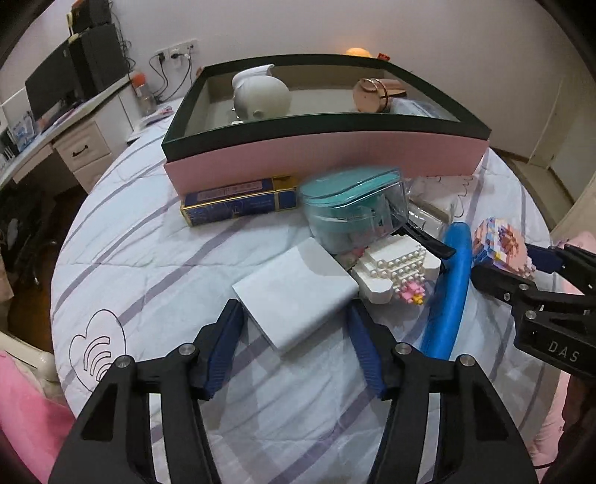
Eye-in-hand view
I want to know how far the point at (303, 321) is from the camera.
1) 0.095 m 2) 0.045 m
1) 0.095 m
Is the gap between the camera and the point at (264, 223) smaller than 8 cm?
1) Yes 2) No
2) No
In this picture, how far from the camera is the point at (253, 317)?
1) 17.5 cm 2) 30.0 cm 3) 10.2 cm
3) 10.2 cm
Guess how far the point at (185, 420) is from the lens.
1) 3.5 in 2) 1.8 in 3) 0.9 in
2) 1.8 in
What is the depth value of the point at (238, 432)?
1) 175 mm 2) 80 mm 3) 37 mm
2) 80 mm
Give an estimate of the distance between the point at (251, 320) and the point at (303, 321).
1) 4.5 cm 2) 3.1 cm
2) 3.1 cm
